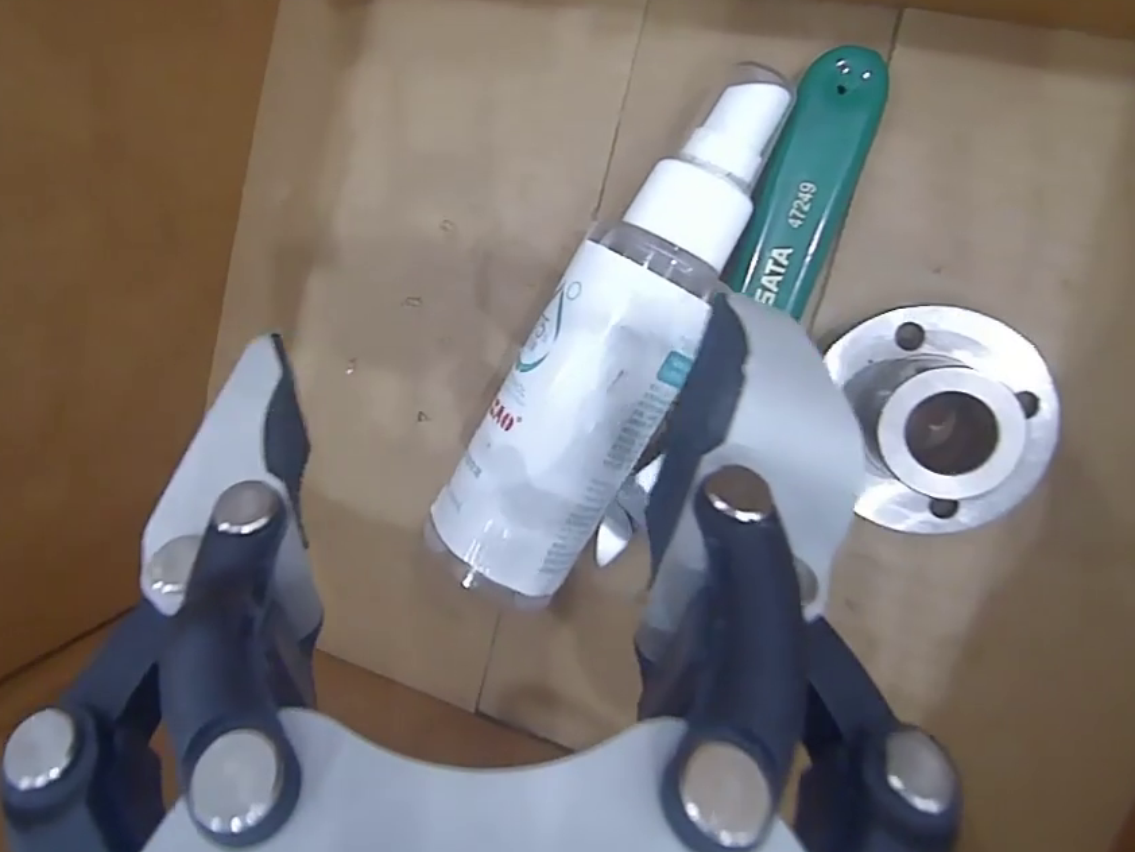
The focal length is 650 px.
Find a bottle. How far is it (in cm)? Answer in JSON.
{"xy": [589, 390], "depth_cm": 15.4}
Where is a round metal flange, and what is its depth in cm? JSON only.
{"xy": [955, 399], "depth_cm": 14.1}
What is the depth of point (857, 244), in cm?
16.0
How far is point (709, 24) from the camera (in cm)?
16.7
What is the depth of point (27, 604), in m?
0.17
